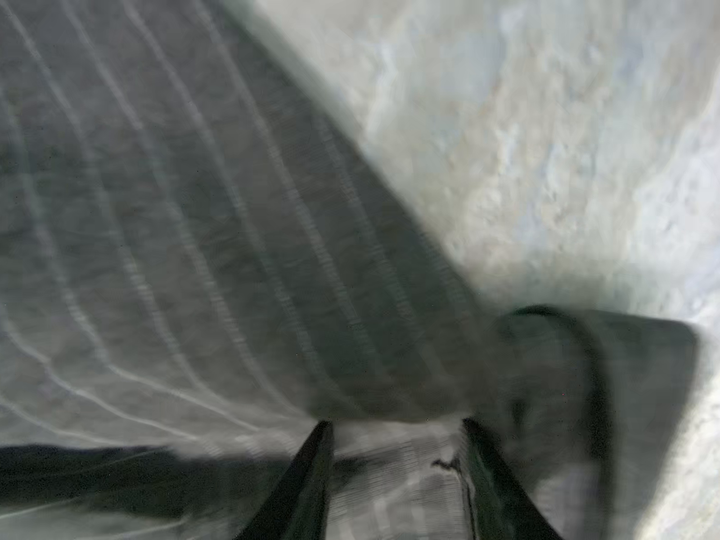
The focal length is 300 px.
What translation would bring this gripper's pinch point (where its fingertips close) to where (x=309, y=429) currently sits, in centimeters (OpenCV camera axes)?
(-2.4, -0.2, 0.5)

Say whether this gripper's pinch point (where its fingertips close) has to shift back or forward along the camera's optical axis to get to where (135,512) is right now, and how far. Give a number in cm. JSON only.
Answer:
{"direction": "forward", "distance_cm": 2.0}

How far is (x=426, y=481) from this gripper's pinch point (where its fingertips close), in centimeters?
2.2

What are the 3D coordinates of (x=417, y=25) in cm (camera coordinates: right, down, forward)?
(1.3, -4.9, 6.3)

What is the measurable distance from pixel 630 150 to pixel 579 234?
2.1 cm

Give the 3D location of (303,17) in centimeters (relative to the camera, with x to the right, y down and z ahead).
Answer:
(-1.2, -5.1, 6.6)

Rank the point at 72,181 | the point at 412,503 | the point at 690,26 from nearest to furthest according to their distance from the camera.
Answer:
the point at 690,26 < the point at 72,181 < the point at 412,503

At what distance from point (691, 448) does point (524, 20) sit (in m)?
0.129

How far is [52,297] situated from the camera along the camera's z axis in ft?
0.271

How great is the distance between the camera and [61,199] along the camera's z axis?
78 millimetres

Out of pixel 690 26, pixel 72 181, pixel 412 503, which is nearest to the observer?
pixel 690 26

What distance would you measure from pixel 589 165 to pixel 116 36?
0.109 meters

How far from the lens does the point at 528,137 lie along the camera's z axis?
6.7 centimetres

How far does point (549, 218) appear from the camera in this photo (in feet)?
0.236

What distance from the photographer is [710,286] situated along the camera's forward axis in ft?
0.235

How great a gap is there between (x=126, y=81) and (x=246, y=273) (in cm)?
4.7

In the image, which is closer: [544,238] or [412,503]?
[544,238]

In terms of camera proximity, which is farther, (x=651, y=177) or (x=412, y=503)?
(x=412, y=503)

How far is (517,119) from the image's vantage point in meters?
0.066

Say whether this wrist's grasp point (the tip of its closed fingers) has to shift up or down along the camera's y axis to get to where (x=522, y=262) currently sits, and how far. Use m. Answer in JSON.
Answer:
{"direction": "up", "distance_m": 0.051}

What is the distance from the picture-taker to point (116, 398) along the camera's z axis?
0.094 meters

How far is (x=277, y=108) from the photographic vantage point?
7.2 centimetres

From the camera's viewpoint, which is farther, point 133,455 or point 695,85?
point 133,455

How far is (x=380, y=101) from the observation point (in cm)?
6.9

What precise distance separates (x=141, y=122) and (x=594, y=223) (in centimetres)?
11.1

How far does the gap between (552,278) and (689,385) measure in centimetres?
5.4

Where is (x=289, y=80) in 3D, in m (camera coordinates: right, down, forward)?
(-0.016, -0.040, 0.070)
